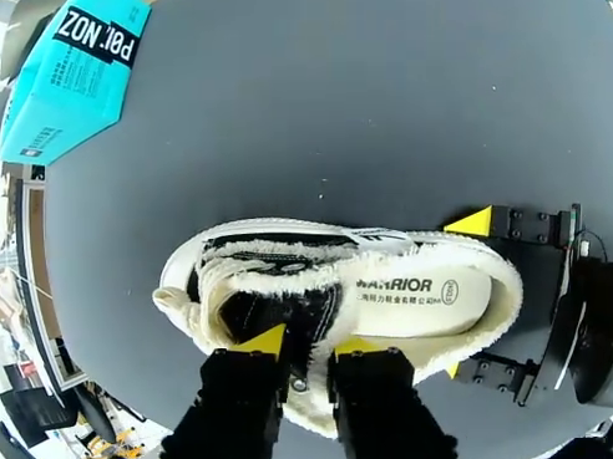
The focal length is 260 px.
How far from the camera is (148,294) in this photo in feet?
0.833

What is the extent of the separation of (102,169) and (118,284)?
0.158 meters

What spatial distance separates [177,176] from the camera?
0.769 feet

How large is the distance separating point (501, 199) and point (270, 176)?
0.598 feet

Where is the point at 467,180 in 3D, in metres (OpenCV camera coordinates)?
(0.118, -0.036, 0.165)

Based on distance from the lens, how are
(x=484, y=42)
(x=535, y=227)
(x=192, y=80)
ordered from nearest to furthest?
(x=535, y=227)
(x=484, y=42)
(x=192, y=80)

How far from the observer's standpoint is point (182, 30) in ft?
0.777

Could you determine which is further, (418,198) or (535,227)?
(418,198)

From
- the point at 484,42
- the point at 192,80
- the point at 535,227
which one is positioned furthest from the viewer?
the point at 192,80

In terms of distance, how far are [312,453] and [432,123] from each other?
0.338 m

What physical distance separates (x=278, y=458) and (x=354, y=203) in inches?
11.79

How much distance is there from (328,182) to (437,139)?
9.0 centimetres

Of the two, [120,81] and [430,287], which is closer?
[430,287]

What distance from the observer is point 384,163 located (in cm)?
18.2

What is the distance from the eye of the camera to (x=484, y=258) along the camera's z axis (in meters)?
0.122

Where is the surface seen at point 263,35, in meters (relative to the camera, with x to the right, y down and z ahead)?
(-0.043, -0.192, 0.206)

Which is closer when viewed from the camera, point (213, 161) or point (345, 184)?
point (345, 184)

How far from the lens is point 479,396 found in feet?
0.533

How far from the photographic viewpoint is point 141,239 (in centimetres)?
25.3

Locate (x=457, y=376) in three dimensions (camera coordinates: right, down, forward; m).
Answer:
(0.103, 0.100, 0.138)

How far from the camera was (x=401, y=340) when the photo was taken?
158mm

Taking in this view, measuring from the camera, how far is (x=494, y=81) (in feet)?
0.496

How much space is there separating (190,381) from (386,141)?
0.316 meters
